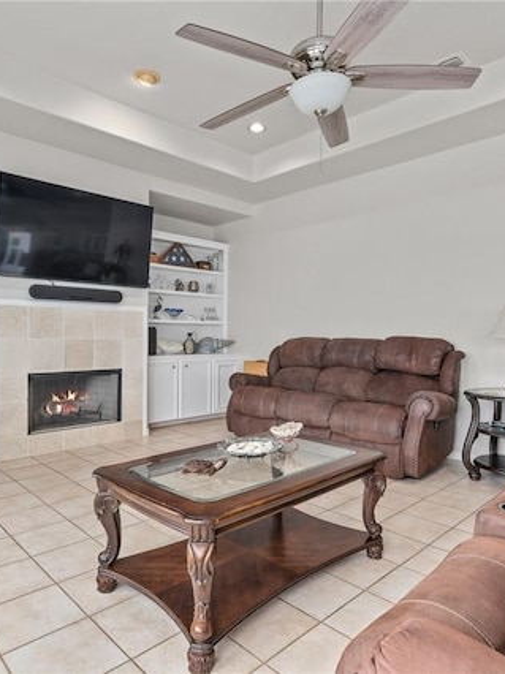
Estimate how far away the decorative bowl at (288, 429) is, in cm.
248.0
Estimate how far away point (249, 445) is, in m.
2.324
